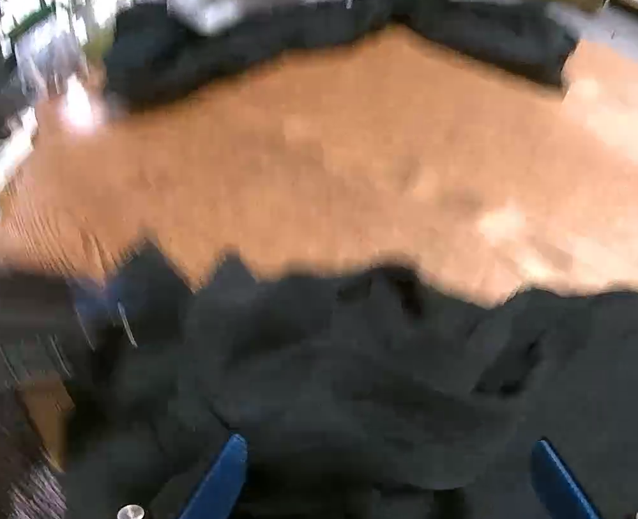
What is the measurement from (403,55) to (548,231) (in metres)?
0.24

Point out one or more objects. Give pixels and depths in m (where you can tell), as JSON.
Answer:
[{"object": "wooden table", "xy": [383, 161], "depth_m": 0.261}, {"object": "black garment", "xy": [511, 378]}]

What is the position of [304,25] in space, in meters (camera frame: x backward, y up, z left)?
(-0.358, 0.246, 0.026)

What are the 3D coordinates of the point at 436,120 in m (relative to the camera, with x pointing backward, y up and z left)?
(-0.281, 0.110, -0.086)

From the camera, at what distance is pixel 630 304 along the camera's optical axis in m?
0.16

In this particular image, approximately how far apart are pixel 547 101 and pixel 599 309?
22.3 cm

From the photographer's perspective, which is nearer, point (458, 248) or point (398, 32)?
point (458, 248)

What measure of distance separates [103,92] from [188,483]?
50.7 centimetres

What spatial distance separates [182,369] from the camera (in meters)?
0.16

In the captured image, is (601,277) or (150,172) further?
(150,172)

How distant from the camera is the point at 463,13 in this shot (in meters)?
0.35

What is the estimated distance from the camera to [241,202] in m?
0.25

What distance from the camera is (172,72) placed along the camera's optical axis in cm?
34.0

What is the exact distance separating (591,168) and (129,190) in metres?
0.35

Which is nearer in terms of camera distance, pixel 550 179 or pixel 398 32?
pixel 550 179

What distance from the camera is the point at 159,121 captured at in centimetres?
33.4

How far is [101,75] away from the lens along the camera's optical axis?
469 mm

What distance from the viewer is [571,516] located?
0.06m
